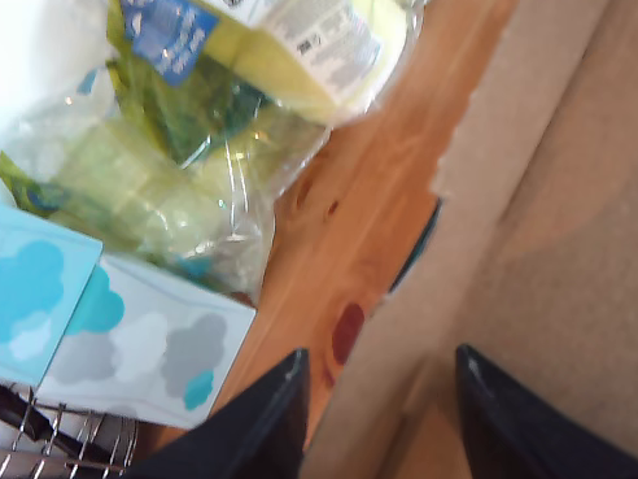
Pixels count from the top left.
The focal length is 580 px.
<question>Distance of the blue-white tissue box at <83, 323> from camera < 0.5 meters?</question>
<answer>yes</answer>
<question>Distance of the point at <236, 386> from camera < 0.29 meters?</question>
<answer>no</answer>
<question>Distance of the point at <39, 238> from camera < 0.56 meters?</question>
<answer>yes</answer>
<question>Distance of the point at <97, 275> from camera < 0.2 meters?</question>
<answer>no</answer>
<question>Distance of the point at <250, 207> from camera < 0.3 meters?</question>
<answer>no</answer>
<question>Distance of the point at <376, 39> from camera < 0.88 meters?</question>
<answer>yes</answer>
